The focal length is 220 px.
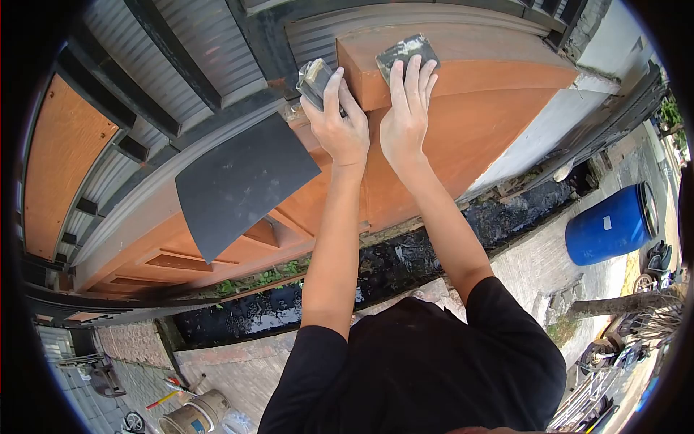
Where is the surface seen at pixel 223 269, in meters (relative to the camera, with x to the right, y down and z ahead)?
(-0.742, 0.291, 1.064)

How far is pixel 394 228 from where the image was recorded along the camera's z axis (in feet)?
5.215

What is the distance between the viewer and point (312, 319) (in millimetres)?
311

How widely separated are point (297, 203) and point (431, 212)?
419 millimetres

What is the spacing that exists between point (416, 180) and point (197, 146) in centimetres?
41.7

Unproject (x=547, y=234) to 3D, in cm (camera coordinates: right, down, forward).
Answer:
(150.7, 13.1, 127.0)

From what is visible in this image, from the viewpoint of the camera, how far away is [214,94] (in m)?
0.262

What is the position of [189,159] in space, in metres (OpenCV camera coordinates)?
(-0.354, -0.124, 0.365)

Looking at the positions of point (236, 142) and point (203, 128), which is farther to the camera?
point (236, 142)

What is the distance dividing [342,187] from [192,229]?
11.99 inches

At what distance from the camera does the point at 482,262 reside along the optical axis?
357 mm

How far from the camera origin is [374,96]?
11.40 inches

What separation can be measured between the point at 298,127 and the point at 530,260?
70.80 inches

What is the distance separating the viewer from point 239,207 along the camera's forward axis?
0.348 metres

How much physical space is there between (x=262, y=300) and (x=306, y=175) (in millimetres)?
1698

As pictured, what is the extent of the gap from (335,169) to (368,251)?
4.792 ft

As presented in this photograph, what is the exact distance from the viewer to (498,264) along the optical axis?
53.46 inches

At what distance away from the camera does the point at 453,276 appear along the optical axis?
0.375 m

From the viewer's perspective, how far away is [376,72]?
242 millimetres
